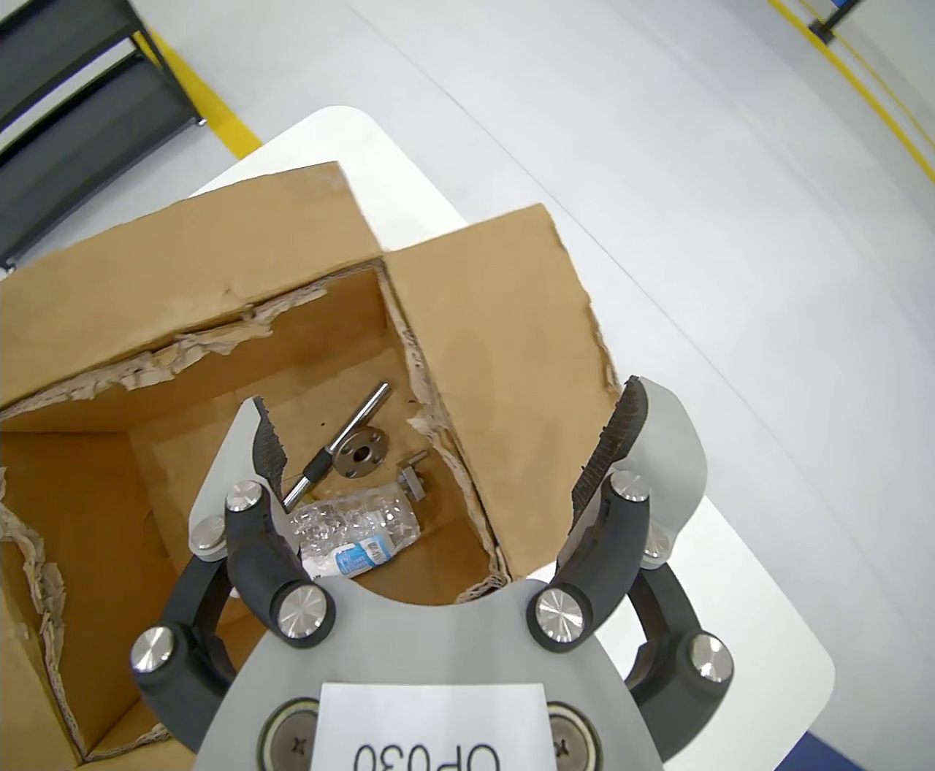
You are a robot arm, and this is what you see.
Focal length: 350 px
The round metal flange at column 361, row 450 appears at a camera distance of 14 inches.
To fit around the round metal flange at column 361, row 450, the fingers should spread 2 inches.
